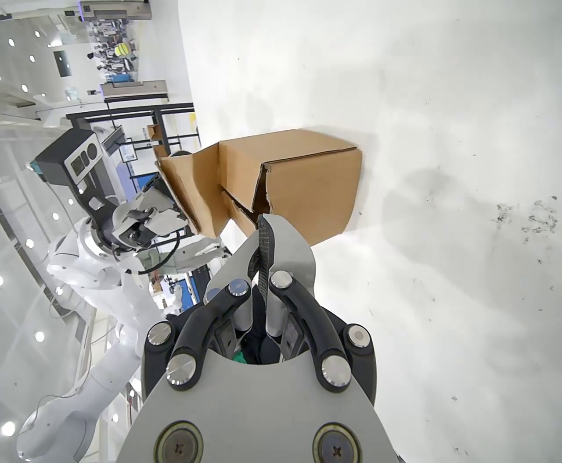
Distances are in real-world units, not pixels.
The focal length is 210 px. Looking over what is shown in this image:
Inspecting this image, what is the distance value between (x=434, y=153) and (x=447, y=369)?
0.152 meters

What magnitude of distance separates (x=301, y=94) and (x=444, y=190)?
0.483 ft

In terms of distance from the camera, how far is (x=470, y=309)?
0.118 meters

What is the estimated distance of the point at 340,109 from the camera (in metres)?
0.160

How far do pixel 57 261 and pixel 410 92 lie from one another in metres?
0.431

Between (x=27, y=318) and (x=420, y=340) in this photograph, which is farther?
(x=27, y=318)

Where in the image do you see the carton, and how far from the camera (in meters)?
(303, 184), 0.142 meters

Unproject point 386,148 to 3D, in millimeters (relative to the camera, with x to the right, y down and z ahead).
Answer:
(84, -56, 138)

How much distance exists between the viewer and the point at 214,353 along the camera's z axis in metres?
0.064

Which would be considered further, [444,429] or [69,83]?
[69,83]

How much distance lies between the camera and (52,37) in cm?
362.8

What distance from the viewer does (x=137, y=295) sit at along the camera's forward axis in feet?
1.305

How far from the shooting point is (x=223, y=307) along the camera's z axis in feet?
0.249

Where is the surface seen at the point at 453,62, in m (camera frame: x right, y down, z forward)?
(0.095, -0.084, 0.090)

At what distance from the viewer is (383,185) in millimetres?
148

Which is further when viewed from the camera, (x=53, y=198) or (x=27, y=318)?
(x=53, y=198)

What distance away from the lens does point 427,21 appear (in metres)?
0.092

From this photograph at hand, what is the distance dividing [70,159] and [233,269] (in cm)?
22.5
